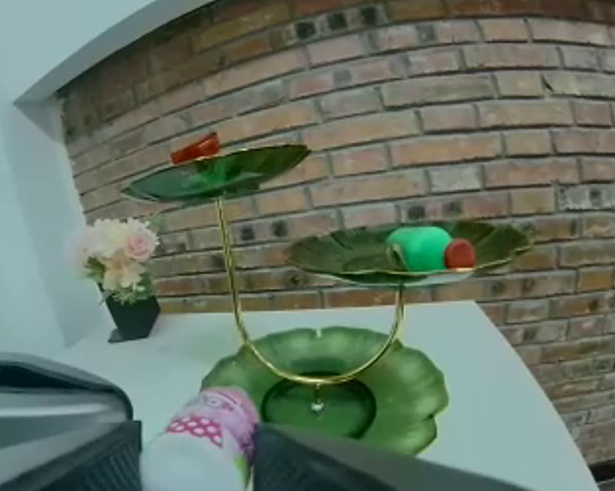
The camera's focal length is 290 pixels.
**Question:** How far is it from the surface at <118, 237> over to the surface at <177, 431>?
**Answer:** roughly 14.5 inches

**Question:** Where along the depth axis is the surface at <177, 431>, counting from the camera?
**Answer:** The camera is 3.1 inches from the surface at <177, 431>.

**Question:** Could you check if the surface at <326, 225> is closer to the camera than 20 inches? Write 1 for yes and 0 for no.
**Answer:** 0

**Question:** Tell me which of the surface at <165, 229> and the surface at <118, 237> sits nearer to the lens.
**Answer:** Should be the surface at <118, 237>.

